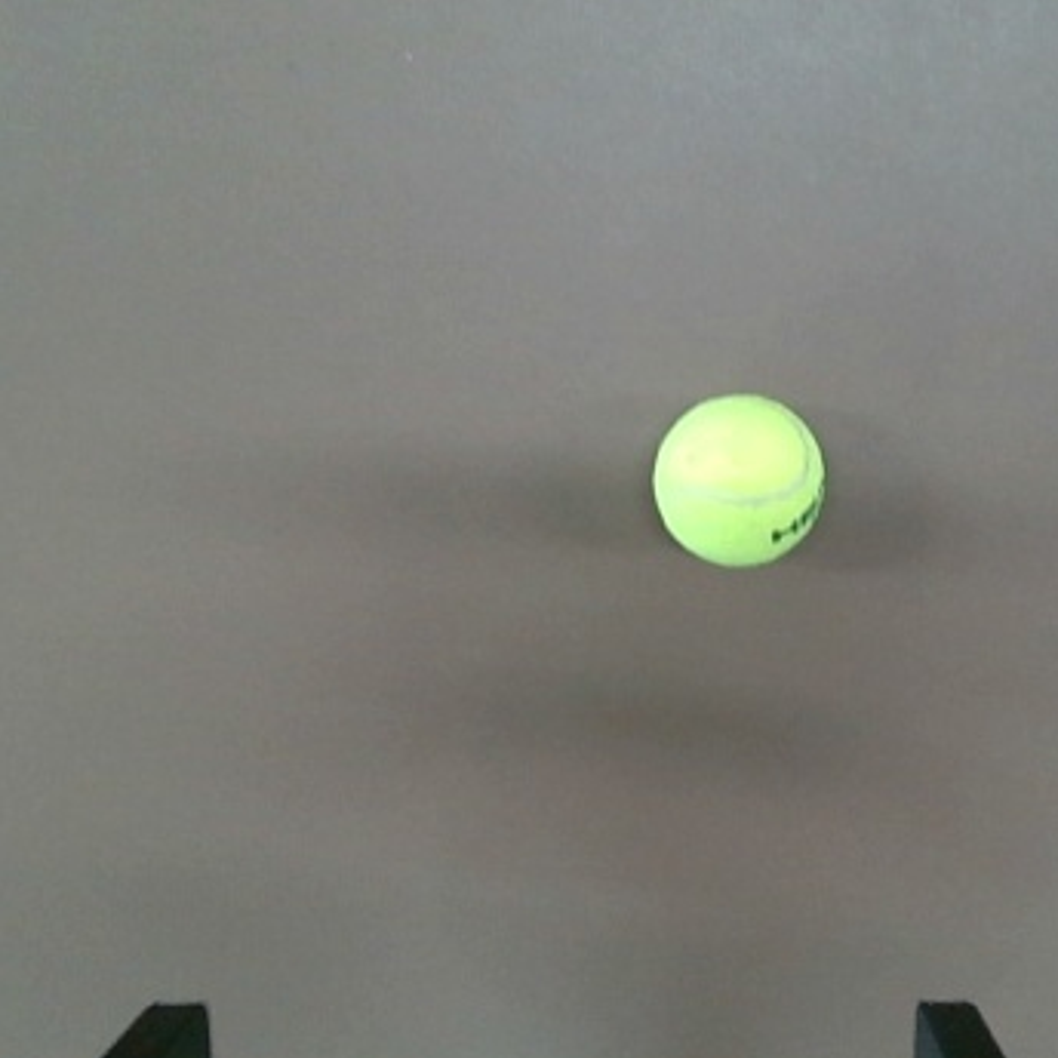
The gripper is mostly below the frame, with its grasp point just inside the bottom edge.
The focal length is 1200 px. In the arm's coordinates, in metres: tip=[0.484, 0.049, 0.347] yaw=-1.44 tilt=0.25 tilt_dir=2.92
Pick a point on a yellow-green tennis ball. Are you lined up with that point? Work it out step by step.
Yellow-green tennis ball: at (739, 469)
Where the gripper would land: (681, 491)
Gap right in the picture ≈ 0.021 m
Gap up in the picture ≈ 0.008 m
Picture right, in the arm's axes = (cos(yaw), sin(yaw)) = (cos(-1.44), sin(-1.44)) = (0.130, -0.991)
Picture up, in the arm's axes = (-sin(yaw), cos(yaw)) = (0.991, 0.130)
Move = gap right × picture right + gap up × picture up = 0.021 × (0.130, -0.991) + 0.008 × (0.991, 0.130) = (0.011, -0.020) m
Goal = tip + move = (0.484, 0.049) + (0.011, -0.020) = (0.495, 0.029) m
Length of the move = √(0.011² + (-0.020)²) = 0.023 m
Lined up (within 0.02 m)? 0.023 ≥ 0.02, so no
